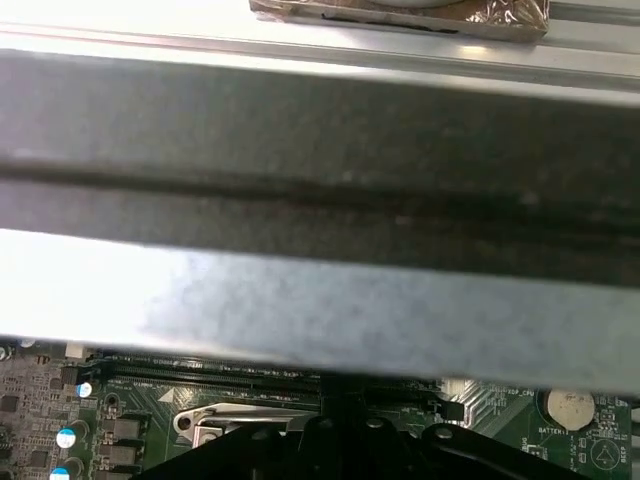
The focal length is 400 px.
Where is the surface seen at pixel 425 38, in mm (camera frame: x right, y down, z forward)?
(59, -112, 214)

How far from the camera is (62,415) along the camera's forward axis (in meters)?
0.165

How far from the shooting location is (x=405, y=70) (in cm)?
21.4

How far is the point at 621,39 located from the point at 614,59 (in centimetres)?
1.3

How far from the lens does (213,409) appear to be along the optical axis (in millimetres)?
165

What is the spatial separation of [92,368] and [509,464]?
0.495 ft

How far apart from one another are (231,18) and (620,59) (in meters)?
0.215

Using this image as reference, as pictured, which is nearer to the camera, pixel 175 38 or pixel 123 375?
pixel 123 375

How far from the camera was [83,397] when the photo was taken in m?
0.166

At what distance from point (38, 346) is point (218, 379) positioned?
79 mm

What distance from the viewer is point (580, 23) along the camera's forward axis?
218 millimetres

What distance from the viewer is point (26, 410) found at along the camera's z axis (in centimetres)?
16.5

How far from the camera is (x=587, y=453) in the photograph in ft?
0.546

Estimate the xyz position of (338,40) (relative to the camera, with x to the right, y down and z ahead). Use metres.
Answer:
(0.011, -0.110, 0.214)

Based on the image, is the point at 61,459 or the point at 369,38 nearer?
the point at 61,459

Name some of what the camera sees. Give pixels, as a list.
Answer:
- case wall (320, 201)

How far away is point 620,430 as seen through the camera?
0.551ft

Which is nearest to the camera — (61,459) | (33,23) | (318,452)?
(318,452)
